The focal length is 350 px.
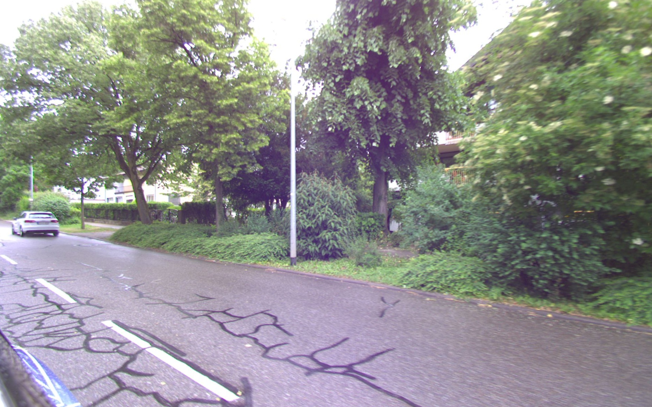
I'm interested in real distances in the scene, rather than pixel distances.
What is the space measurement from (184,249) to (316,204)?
5.71m

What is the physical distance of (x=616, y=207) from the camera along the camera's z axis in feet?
16.7

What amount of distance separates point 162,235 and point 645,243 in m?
14.9

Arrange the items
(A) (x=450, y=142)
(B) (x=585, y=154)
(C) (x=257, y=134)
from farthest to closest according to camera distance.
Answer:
(A) (x=450, y=142), (C) (x=257, y=134), (B) (x=585, y=154)

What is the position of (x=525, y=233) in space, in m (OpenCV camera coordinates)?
(3.40, 0.49, 5.98)

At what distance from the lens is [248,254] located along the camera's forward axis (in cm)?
1062

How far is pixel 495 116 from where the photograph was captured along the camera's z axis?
282 inches

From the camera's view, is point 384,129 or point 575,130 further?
point 384,129

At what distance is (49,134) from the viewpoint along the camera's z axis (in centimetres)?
1689

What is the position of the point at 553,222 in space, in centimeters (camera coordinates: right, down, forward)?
(364, 29, 561)

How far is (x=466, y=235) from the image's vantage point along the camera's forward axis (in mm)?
8433

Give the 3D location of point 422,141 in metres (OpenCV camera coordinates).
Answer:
(3.93, -2.47, 14.24)

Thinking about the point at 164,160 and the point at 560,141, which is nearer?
the point at 560,141

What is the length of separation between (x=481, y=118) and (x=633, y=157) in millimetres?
2326

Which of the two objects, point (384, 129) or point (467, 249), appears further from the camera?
point (384, 129)

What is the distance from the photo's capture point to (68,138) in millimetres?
16855

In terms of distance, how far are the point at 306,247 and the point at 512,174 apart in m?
5.92

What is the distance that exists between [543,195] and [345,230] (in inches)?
209

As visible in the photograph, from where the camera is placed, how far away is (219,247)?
38.2 feet

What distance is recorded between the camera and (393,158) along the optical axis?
1454 centimetres

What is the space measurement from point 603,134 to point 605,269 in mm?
2125

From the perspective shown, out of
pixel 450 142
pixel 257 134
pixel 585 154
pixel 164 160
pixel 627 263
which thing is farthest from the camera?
pixel 450 142

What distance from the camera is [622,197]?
4992 millimetres
